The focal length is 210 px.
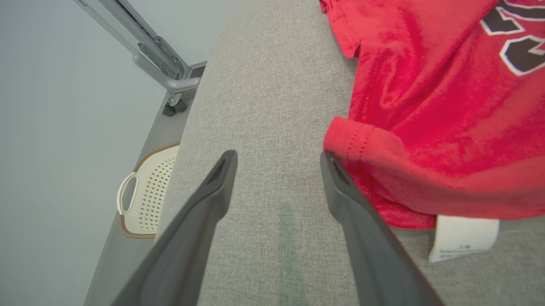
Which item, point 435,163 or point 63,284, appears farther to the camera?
point 63,284

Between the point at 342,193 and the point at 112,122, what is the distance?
0.783 meters

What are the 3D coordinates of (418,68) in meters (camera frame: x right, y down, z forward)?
(0.099, -0.053, 0.138)

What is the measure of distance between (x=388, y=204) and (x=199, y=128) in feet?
0.708

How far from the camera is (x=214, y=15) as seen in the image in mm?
711

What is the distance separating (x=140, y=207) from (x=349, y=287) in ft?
1.962

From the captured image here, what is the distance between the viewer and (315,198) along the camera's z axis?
0.156 m

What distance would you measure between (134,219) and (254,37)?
0.537m

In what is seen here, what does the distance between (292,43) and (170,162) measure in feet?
1.733

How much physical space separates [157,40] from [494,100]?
3.240 feet

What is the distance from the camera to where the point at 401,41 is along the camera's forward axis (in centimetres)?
16.2

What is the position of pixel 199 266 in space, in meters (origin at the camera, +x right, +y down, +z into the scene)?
(-0.024, 0.039, 0.066)

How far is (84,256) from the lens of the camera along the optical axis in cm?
53.0

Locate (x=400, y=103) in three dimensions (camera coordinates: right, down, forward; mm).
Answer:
(83, -27, 133)

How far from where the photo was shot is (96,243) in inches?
22.11

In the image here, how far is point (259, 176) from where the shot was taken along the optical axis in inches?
7.23

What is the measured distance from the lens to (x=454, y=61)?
131 mm

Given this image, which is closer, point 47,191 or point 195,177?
point 195,177

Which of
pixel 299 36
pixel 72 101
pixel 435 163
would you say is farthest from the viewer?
pixel 72 101

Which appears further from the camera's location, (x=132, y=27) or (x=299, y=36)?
(x=132, y=27)

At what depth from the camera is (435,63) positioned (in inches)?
5.16

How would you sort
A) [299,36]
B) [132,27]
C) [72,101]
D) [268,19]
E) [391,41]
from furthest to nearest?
[132,27], [72,101], [268,19], [299,36], [391,41]

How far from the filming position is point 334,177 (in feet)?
0.281
